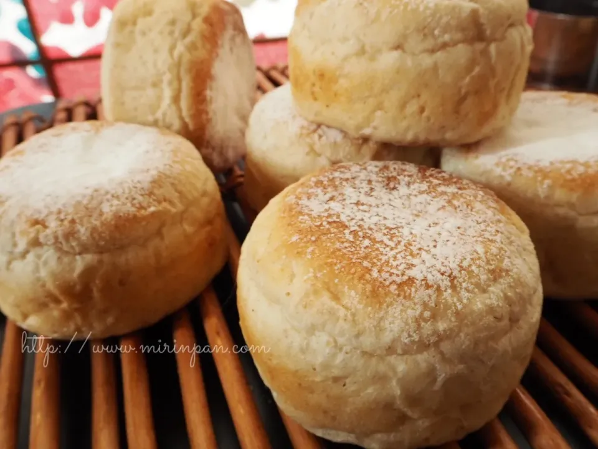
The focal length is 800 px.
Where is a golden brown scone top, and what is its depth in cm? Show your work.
Location: (403, 244)
Opposite edges: (266, 214), (538, 277)
Size in pixels = √((538 - 266)² + (277 - 214)²) = 279 px
Actual size ≈ 7.8 cm
Depth = focal length · actual size / size in pixels = 800 · 7.8 / 279 = 22.4 cm
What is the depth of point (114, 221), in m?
0.243
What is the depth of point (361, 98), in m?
0.252
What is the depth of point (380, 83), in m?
0.248
